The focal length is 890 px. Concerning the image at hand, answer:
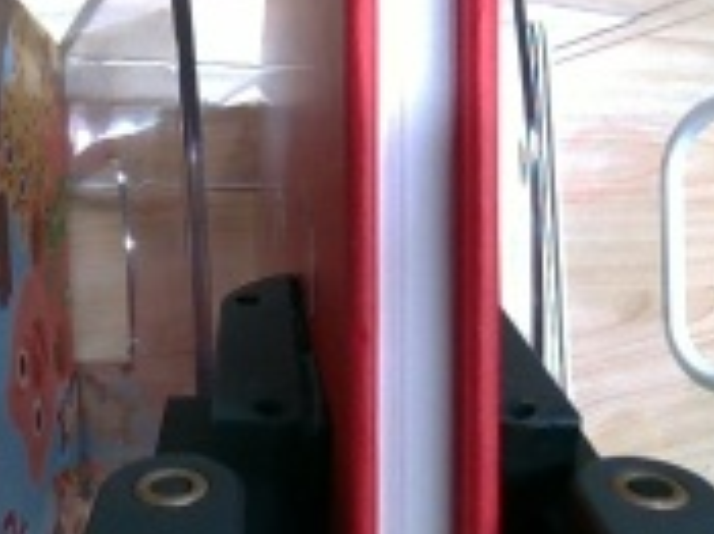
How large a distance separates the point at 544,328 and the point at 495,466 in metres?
0.135

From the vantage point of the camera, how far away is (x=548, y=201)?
0.208 meters

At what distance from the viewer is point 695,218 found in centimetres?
41.4

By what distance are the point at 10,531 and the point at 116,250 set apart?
0.114m

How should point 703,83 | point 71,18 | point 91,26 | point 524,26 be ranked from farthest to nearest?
1. point 703,83
2. point 71,18
3. point 91,26
4. point 524,26

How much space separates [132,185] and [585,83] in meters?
0.200

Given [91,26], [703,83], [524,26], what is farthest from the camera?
[703,83]

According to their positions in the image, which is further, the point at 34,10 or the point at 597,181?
the point at 597,181

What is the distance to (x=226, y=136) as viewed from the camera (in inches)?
12.02

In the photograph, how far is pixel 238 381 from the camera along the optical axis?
9.1 cm

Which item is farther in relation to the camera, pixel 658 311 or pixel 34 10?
pixel 658 311

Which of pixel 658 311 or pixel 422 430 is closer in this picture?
pixel 422 430

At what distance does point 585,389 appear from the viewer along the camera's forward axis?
0.381 meters

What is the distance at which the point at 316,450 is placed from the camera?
0.084 meters

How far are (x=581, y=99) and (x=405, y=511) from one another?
33.7 cm

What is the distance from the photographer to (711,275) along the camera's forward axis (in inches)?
16.47

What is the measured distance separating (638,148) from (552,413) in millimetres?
337

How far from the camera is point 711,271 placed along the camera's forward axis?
0.418 metres

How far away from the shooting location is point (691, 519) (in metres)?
0.074

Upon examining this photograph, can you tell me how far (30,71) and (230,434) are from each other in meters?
0.175

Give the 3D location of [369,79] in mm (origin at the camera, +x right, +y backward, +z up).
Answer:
(1, -72, 15)

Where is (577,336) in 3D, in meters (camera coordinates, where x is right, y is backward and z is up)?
(0.090, -0.379, -0.030)

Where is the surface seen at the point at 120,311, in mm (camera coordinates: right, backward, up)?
(-76, -278, -14)
